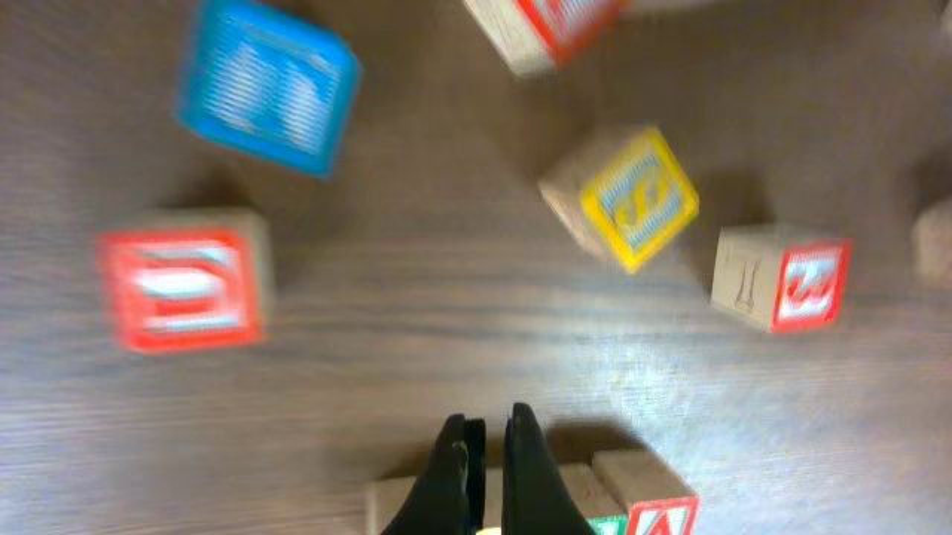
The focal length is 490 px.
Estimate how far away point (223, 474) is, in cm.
16.4
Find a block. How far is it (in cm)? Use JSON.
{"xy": [272, 79], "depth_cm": 11.0}
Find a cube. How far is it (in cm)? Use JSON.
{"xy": [619, 193], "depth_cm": 14.0}
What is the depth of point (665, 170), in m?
0.142
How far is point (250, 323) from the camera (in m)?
0.124
